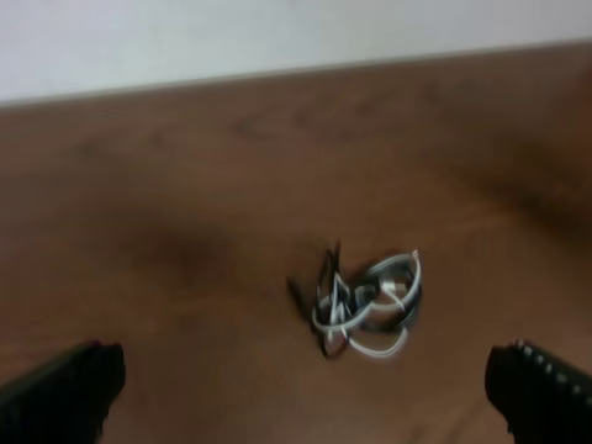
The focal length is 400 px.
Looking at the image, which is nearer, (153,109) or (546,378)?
(546,378)

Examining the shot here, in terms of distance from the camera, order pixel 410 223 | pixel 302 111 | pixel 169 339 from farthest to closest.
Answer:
pixel 302 111 > pixel 410 223 > pixel 169 339

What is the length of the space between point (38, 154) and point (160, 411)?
1.130ft

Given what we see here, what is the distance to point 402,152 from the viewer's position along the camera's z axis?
590 millimetres

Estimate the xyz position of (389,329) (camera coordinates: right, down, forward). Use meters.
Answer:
(0.105, 0.121, 0.447)

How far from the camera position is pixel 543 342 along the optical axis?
1.528 feet

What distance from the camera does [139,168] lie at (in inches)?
20.08

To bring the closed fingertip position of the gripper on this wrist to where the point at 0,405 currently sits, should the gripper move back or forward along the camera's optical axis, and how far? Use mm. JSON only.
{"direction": "back", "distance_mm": 30}

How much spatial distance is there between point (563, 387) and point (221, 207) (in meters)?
0.45

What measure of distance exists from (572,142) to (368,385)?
559 millimetres

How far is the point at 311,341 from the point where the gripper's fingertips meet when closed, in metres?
0.35

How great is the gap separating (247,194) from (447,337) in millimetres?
295

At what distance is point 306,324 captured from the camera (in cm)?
43.8

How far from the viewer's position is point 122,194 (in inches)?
19.22

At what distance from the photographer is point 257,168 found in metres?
0.54

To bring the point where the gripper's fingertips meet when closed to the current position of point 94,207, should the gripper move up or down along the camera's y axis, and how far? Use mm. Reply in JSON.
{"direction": "up", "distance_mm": 50}

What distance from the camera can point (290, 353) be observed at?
42.0 centimetres

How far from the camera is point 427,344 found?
44.5 centimetres

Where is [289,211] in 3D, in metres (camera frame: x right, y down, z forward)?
(-0.008, -0.013, 0.509)

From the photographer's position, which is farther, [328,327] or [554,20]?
[554,20]

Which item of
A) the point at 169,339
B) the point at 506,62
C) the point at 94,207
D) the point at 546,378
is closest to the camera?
the point at 546,378

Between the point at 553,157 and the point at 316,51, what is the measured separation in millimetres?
420

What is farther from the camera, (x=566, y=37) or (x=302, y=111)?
(x=566, y=37)

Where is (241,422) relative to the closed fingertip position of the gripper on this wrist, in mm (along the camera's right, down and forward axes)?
(-54, 157, 286)

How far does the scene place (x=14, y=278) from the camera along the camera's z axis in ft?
1.38

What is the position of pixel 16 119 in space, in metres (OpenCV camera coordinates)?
(-0.359, -0.133, 0.523)

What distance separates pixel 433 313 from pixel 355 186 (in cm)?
19.2
